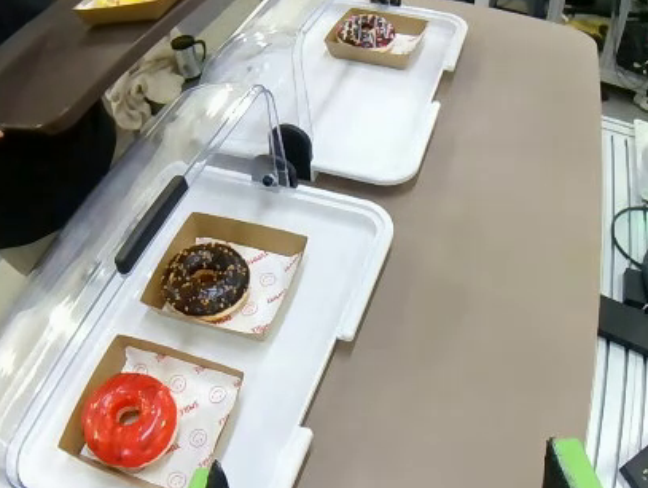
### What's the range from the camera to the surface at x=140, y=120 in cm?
175.0 cm

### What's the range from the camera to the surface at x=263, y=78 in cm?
58.4 cm

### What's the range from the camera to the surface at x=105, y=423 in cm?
48.1 cm

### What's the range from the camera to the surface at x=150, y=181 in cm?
45.9 cm

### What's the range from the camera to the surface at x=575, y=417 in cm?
51.1 cm

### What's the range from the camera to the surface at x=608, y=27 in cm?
230.4 cm

